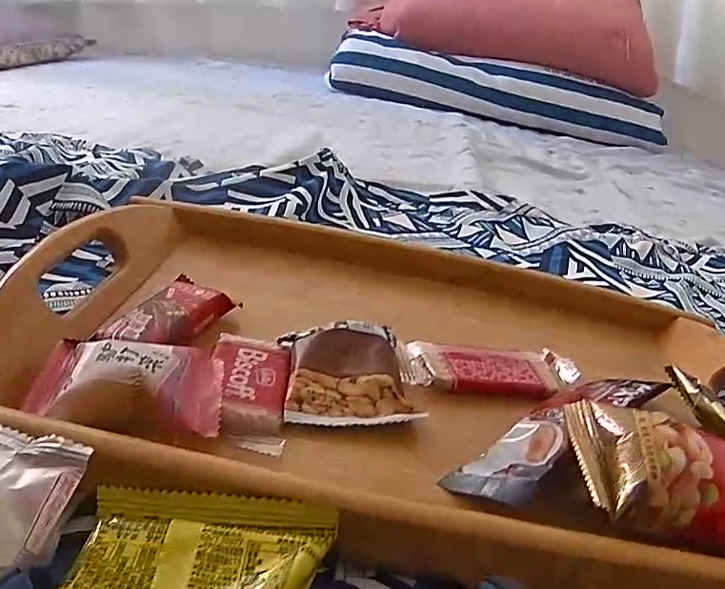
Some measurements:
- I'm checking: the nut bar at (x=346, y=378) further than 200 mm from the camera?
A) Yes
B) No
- A
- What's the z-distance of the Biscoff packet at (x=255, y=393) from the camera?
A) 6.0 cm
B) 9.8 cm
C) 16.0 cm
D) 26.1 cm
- D
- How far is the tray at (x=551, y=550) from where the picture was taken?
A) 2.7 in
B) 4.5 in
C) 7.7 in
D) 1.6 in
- C
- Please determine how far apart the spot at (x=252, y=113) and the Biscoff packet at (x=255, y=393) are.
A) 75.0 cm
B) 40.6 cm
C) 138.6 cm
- A
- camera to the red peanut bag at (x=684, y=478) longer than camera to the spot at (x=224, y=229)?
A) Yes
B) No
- B
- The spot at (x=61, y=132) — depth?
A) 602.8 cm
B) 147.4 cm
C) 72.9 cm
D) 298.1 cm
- C
